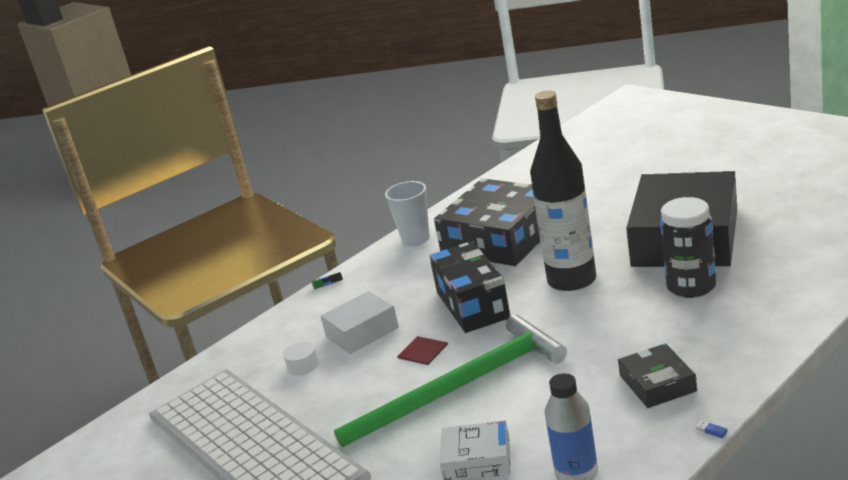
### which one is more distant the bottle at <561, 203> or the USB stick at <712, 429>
the bottle

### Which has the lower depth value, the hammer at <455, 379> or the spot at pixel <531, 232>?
That's the hammer at <455, 379>.

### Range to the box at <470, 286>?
About 159 centimeters from the camera.

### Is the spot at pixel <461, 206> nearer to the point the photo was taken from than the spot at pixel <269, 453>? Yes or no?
No.

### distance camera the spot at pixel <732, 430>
The depth is 132 centimeters.

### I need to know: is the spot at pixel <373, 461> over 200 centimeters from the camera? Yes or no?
No.

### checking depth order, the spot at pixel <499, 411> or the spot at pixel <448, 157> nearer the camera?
The spot at pixel <499, 411> is in front.

